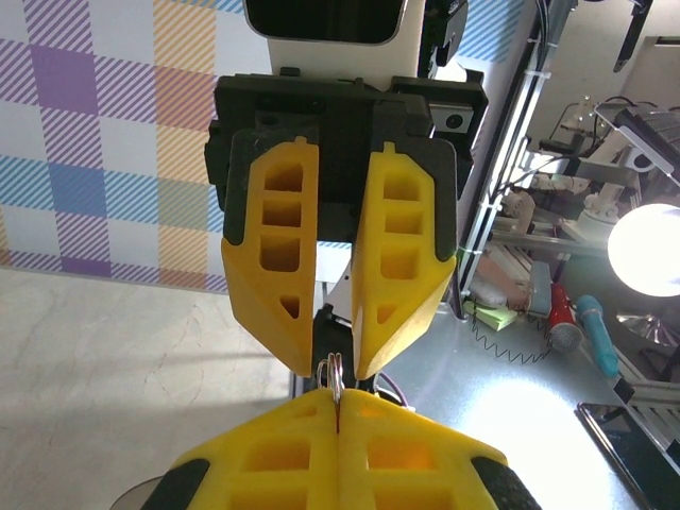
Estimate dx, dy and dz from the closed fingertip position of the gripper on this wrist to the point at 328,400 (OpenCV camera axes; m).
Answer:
(-0.002, -0.006, -0.008)

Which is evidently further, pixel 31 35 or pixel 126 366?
pixel 31 35

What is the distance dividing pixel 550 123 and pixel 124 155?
4.047 metres

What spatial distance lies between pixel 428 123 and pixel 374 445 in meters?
0.101

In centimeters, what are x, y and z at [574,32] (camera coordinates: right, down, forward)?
(201.3, -187.7, 345.9)

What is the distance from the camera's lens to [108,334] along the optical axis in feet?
1.916

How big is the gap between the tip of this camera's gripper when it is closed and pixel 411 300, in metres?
0.036

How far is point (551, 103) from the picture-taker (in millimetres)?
3732

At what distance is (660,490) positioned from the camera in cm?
50.0

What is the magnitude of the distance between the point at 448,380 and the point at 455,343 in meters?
0.096

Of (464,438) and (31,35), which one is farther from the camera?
(31,35)

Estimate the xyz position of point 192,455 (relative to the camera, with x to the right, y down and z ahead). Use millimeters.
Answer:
(-22, 32, 66)

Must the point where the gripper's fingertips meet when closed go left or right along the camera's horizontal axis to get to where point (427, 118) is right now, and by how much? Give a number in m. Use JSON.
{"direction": "right", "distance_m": 0.030}

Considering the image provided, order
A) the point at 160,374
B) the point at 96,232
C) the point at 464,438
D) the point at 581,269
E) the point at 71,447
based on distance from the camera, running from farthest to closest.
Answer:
the point at 581,269
the point at 96,232
the point at 160,374
the point at 71,447
the point at 464,438

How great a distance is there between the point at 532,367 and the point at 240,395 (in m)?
0.467

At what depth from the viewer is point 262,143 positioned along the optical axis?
0.127 meters

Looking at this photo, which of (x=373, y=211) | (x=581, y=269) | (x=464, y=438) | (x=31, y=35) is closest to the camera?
(x=464, y=438)

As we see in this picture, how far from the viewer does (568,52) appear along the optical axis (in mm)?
3524

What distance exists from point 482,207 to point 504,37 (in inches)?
10.36

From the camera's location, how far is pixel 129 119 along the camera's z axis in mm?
657

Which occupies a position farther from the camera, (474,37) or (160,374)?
(474,37)

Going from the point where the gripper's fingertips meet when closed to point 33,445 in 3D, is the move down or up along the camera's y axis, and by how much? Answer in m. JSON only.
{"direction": "down", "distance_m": 0.159}

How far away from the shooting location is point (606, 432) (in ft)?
1.855

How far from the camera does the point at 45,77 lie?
623mm

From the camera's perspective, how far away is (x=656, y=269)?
58.3 cm

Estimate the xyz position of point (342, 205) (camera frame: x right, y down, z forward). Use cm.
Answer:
(0.3, -2.0, 16.7)

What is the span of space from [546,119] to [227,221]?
4.365 m
